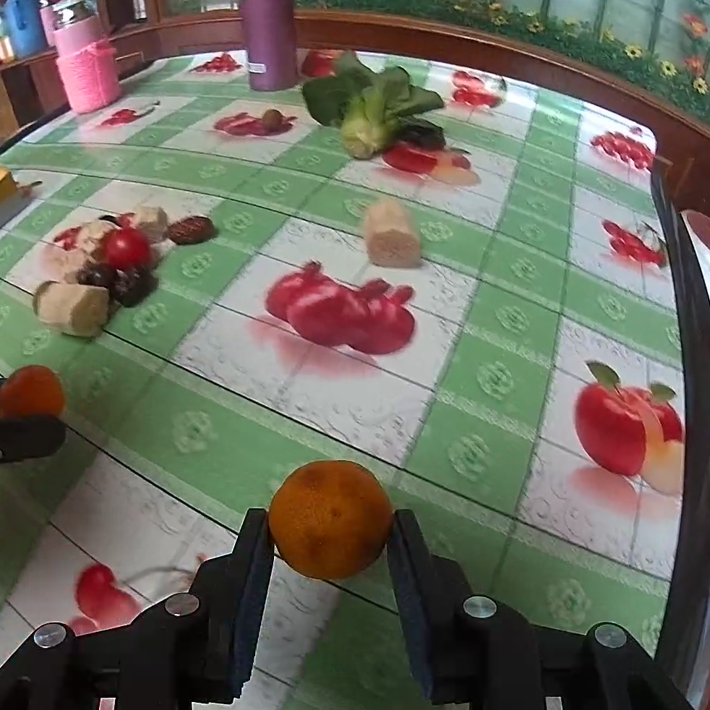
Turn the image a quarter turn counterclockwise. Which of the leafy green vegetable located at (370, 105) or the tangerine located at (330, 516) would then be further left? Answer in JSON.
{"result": "the leafy green vegetable"}
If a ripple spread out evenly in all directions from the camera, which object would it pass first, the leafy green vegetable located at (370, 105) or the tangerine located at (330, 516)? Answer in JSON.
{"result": "the tangerine"}
